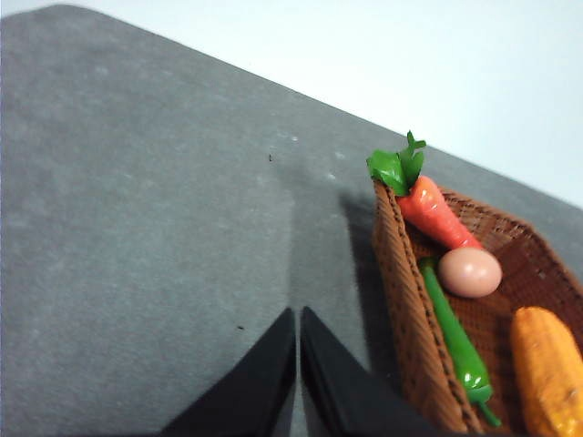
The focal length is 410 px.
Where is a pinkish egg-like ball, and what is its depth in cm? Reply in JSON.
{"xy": [471, 271], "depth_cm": 35.7}
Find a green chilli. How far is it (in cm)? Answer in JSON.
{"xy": [455, 332], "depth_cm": 28.3}
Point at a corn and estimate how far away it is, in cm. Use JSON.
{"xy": [548, 367], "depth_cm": 27.9}
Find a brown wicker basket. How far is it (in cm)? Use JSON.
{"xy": [407, 301], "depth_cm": 26.5}
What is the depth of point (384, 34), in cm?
69.4
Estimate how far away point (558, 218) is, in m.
0.758
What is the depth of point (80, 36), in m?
0.560
